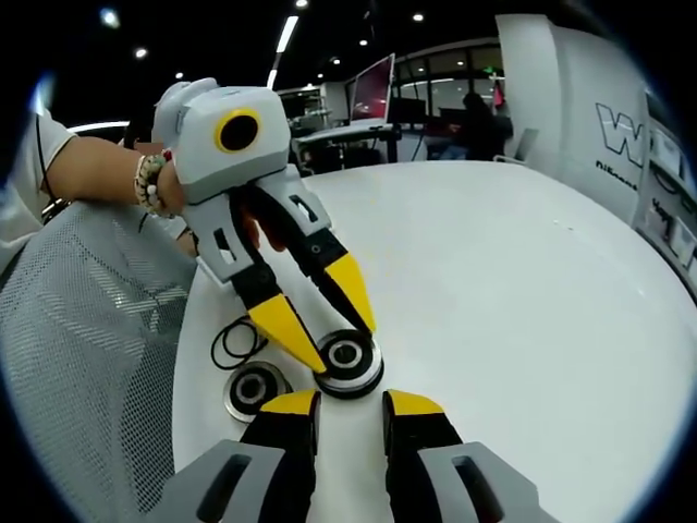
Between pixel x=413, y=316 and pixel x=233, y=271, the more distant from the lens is pixel x=413, y=316.
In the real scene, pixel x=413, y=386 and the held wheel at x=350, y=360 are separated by 4.3cm, point to point.
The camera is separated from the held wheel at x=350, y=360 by 12.5cm.
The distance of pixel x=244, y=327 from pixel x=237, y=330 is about 0.6cm.
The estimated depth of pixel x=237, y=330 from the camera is 17.1cm.
